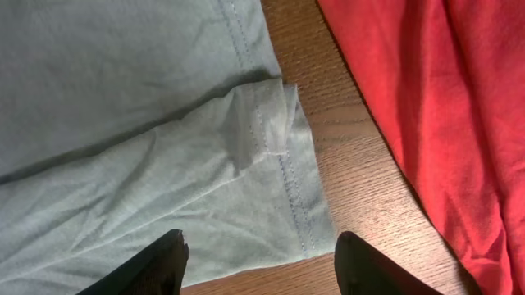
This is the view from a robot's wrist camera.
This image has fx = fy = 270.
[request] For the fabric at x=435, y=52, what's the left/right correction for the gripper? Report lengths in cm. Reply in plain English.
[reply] Just about 9.3 centimetres right.
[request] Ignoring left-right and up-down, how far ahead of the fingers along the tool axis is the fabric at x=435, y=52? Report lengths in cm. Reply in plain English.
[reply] 7.7 centimetres from the fingertips.
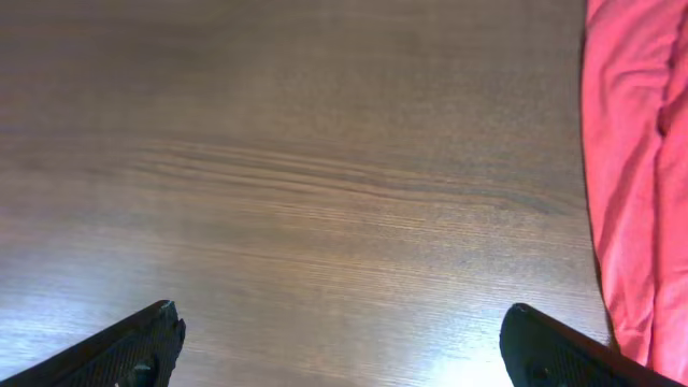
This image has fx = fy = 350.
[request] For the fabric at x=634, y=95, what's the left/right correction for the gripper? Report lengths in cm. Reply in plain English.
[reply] Just about 27.0 centimetres right.
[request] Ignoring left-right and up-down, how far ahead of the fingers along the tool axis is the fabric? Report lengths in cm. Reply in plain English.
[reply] 25.8 centimetres from the fingertips.
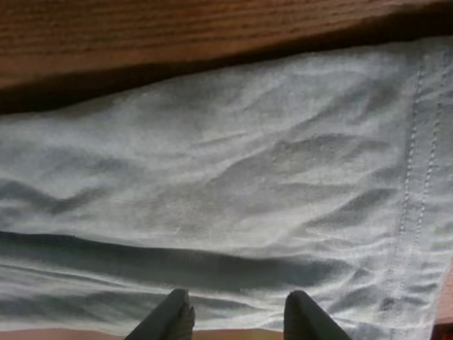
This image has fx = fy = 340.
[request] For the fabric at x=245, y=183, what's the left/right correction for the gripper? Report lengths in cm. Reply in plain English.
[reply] Just about 0.3 centimetres right.
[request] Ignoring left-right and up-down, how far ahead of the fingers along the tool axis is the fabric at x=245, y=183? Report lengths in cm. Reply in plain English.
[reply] 5.3 centimetres from the fingertips.
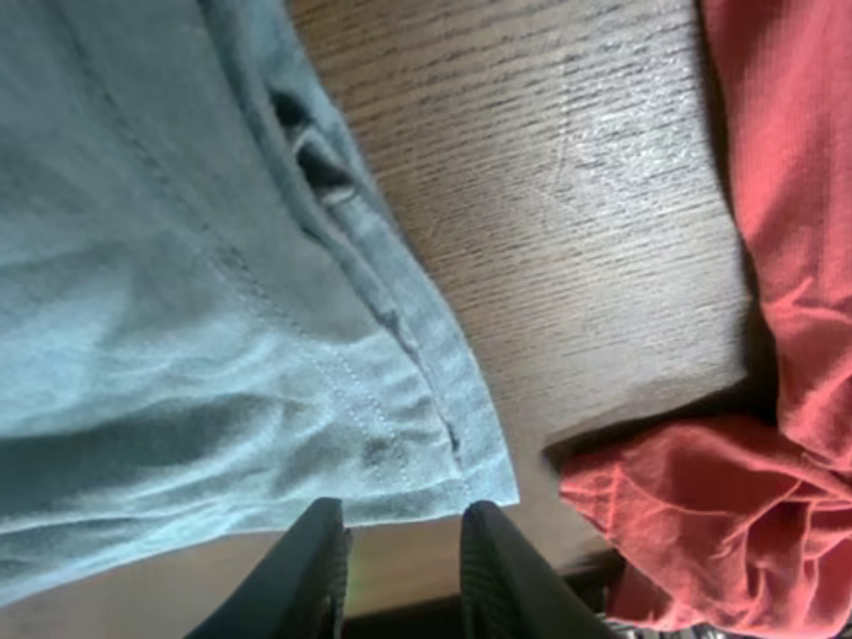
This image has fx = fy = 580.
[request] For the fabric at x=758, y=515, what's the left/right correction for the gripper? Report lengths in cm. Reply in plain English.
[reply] Just about 11.3 centimetres right.
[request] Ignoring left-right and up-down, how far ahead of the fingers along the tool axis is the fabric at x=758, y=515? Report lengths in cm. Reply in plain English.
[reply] 6.7 centimetres from the fingertips.
